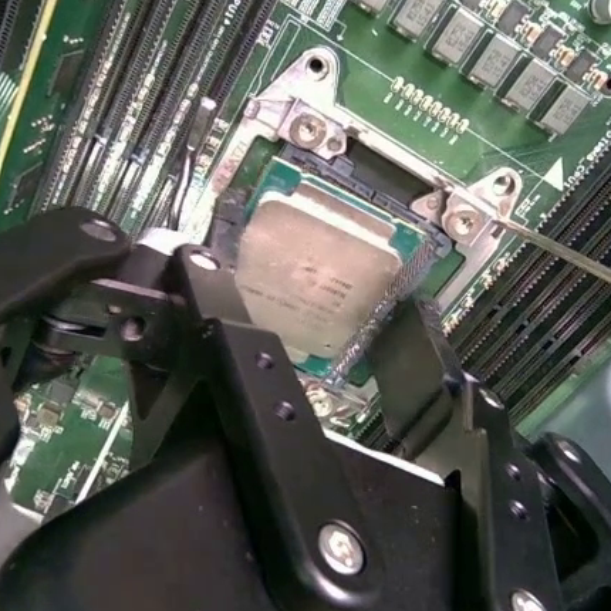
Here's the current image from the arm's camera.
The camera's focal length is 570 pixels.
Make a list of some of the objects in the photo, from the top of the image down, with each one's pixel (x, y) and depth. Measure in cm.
1. metal CPU socket bracket: [300, 108], 13.5 cm
2. thin metal rod: [179, 196], 14.9 cm

